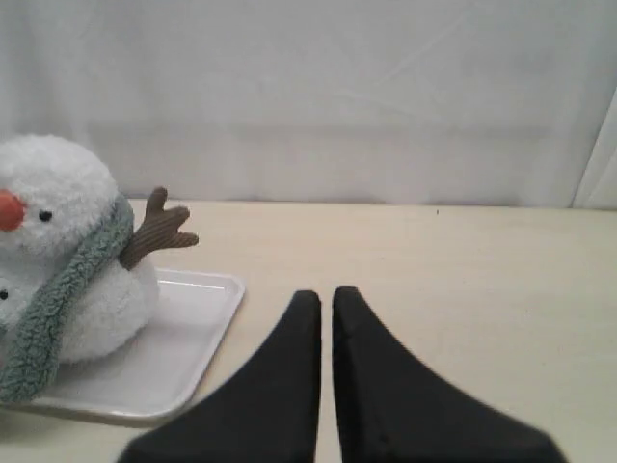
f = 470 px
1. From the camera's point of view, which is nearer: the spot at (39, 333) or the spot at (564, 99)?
spot at (39, 333)
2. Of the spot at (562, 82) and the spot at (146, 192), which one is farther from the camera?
spot at (146, 192)
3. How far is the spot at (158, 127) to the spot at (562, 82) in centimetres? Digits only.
55.5
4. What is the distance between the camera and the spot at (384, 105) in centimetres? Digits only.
65.6
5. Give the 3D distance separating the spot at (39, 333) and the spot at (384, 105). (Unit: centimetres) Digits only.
49.5
